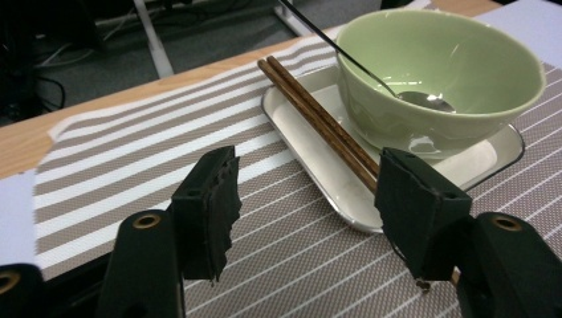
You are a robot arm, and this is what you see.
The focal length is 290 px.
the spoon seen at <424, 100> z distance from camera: 223 millimetres
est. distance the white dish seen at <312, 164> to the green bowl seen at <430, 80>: 121 millimetres
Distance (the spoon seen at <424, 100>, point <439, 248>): 184 millimetres
